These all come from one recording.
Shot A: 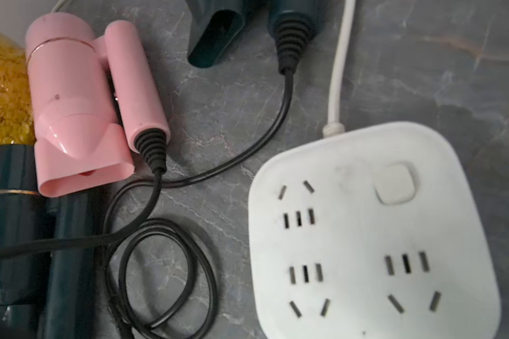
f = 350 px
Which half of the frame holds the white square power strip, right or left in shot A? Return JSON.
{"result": "right"}
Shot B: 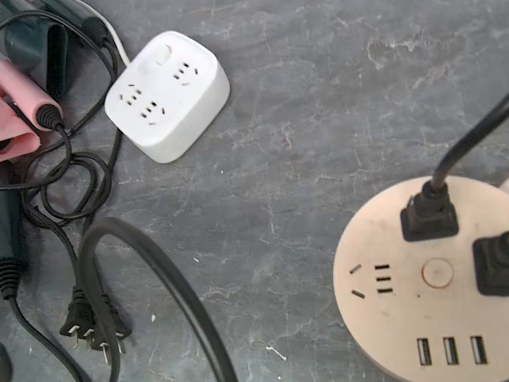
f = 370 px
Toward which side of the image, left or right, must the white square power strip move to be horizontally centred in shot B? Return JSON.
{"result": "right"}
